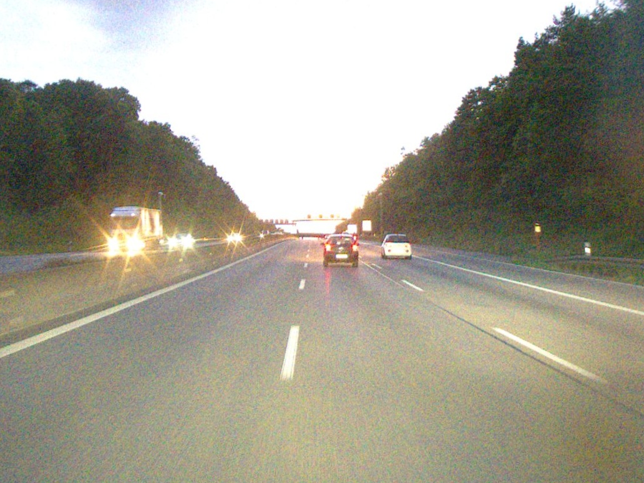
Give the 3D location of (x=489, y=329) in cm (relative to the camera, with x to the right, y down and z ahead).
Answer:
(281, 140, 1686)

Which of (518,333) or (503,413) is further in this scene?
(518,333)

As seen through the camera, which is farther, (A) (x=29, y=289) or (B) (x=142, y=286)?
(B) (x=142, y=286)

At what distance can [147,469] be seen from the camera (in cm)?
660

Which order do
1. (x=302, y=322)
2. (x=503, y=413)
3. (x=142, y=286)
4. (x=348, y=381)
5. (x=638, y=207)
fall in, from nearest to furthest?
(x=503, y=413), (x=348, y=381), (x=302, y=322), (x=142, y=286), (x=638, y=207)

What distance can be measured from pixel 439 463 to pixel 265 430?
1.65 meters

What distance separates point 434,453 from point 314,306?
46.8ft

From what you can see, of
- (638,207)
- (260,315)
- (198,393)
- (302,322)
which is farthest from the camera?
(638,207)

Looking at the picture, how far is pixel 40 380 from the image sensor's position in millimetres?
10496

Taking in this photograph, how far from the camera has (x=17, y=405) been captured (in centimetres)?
896

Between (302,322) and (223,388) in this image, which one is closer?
(223,388)

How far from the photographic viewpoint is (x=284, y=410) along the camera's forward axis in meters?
8.86

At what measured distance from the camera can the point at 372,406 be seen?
9.07 m

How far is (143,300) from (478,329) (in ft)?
29.6

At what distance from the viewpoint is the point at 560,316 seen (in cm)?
1981

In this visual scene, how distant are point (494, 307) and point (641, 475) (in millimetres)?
15416

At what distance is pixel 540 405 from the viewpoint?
30.4 ft

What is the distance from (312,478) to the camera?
631cm

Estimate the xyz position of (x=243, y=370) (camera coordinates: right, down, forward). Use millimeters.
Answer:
(-891, 1385, 11388)

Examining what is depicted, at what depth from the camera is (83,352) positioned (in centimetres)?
1290

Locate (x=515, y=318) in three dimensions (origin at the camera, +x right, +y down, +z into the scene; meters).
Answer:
(3.69, 1.40, 19.20)

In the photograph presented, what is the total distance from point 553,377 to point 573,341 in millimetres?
4106

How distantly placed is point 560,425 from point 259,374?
3.88 meters
